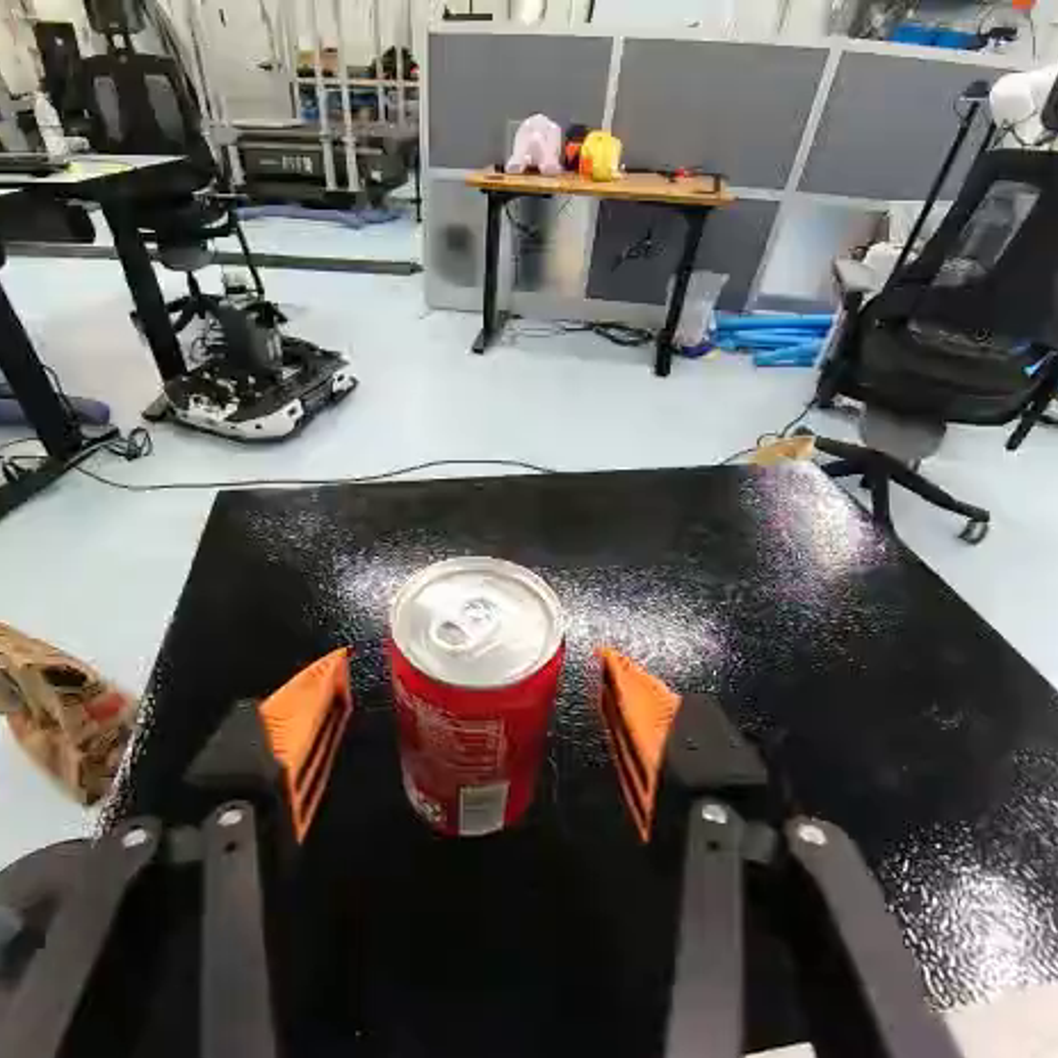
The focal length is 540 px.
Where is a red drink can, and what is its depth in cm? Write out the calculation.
Location: (475, 644)
Edge pixels: (395, 696), (552, 696)
Apparent size = 552 − 395 = 157 px
Physical size ≈ 4.9 cm
Depth = focal length × physical size / apparent size = 540 × 4.9 / 157 = 16.9 cm
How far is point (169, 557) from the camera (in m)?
1.517
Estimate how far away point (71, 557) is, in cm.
150.7
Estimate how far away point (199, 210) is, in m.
2.269
